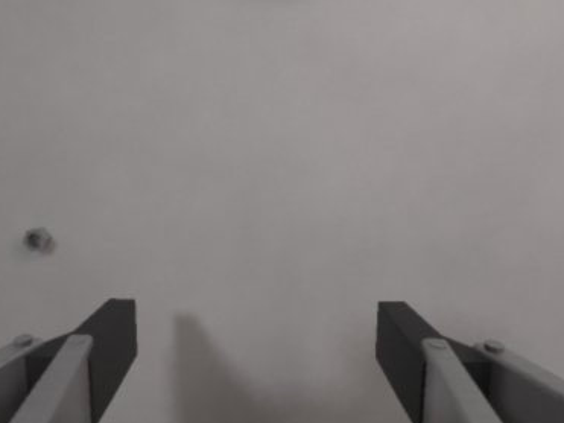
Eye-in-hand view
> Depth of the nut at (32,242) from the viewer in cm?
16.6 cm.
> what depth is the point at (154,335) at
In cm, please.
18.0 cm.
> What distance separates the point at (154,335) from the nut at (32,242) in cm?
7.1 cm.
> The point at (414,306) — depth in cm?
18.5 cm.
